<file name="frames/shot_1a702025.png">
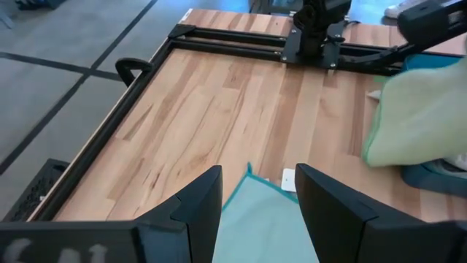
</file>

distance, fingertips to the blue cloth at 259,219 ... 29 centimeters
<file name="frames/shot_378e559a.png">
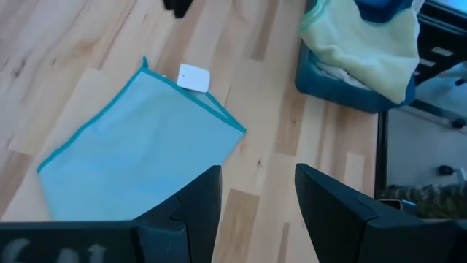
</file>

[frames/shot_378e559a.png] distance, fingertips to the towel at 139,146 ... 27 centimeters
